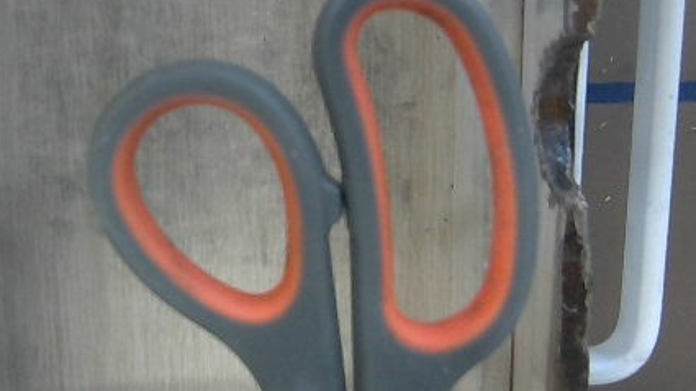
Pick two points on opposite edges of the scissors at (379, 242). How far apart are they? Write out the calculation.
True size ≈ 6.7 cm
Endpoints: (227, 344), (531, 142)
Size in the image = √((531 − 227)² + (344 − 142)²) = 365 px
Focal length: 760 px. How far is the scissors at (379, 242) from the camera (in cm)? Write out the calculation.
Distance = focal length × true size / size in the image = 760 × 6.7 / 365 = 14.0 cm
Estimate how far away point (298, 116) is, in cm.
13.5
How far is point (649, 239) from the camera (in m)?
0.23
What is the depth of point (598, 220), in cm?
37.0
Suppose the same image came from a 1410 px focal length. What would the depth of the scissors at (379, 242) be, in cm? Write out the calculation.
Distance = focal length × true size / size in the image = 1410 × 6.7 / 365 = 25.9 cm
